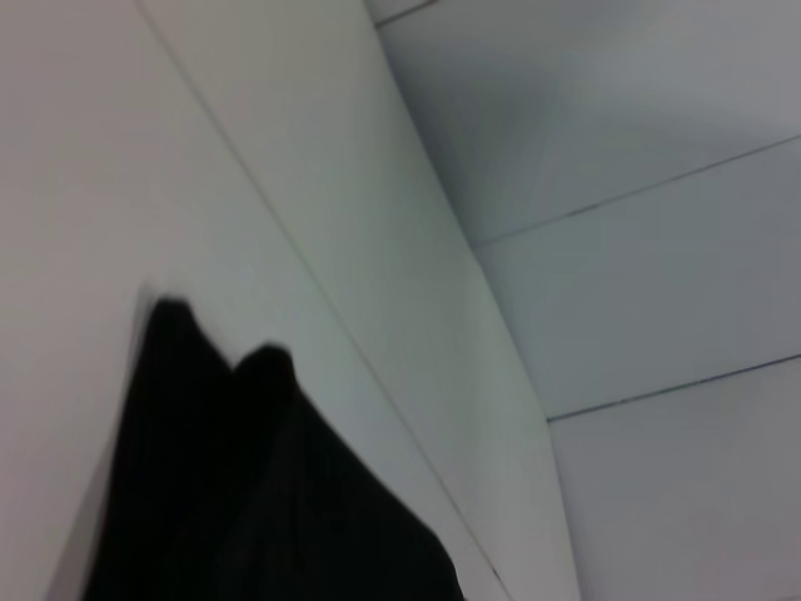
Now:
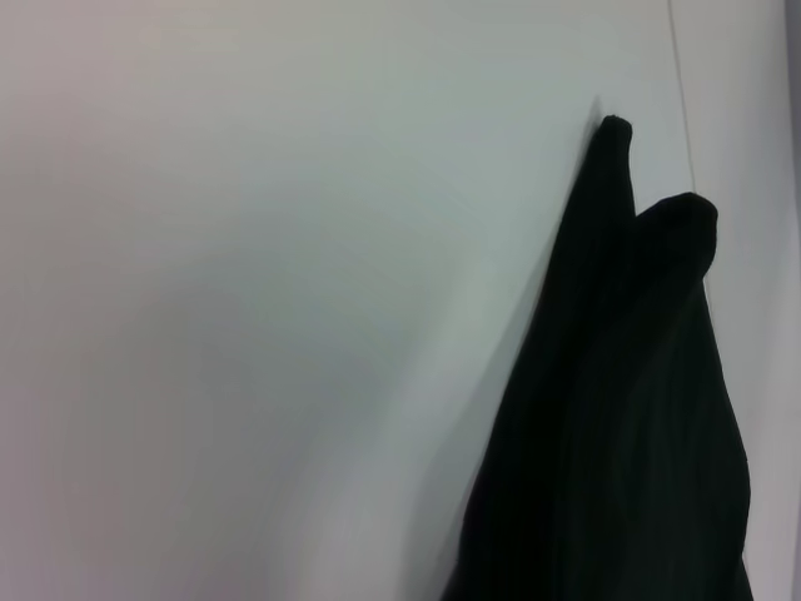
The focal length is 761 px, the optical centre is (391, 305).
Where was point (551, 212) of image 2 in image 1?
[104, 419]
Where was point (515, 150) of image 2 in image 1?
[21, 386]
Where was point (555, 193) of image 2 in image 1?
[105, 398]
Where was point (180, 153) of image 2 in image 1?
out of view
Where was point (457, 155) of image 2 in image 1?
out of view
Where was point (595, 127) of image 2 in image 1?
[154, 306]
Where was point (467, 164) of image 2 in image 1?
out of view
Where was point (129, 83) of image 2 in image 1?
out of view
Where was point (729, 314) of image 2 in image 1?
[411, 390]
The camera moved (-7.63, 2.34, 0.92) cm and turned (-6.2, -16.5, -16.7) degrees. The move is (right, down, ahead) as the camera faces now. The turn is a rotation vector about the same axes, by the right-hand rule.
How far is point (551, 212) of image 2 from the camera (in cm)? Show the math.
In image 1: (104, 419)
Lens distortion: small
Corrected for the turn = (104, 419) rotated by (6.2, 16.5, 16.7) degrees = (327, 281)
Shift in x = 327 - 551 = -224 px
Pixels from centre = 327 - 391 = -64 px
Depth = (focal length × move right - pixels from centre × move ahead) / shift = (761 × (-7.63) - (-64) × 0.92) / (-224) = (-5806.43 - (-58.88)) / (-224) = -5747.55 / (-224) = 25.7 cm
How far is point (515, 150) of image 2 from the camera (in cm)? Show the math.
In image 1: (21, 386)
Lens distortion: small
Corrected for the turn = (21, 386) rotated by (6.2, 16.5, 16.7) degrees = (267, 231)
Shift in x = 267 - 515 = -248 px
Pixels from centre = 267 - 391 = -124 px
Depth = (focal length × move right - pixels from centre × move ahead) / shift = (761 × (-7.63) - (-124) × 0.92) / (-248) = (-5806.43 - (-114.08)) / (-248) = -5692.35 / (-248) = 23.0 cm
